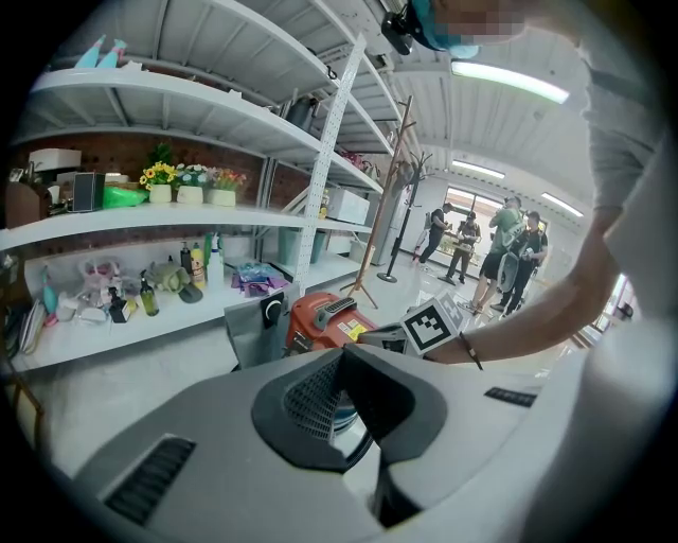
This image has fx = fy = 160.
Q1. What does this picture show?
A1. A fisheye view past gripper jaws of a bright room with white shelves of household items, a red machine, a person reaching in close by, and several people standing in the background.

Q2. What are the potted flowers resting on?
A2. A white shelf

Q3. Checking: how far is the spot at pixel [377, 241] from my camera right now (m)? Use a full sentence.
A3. Seen from the camera, the spot at pixel [377, 241] lies at a depth of 2.509 m.

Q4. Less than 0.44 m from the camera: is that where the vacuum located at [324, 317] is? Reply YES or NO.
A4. YES

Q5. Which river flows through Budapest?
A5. The Danube

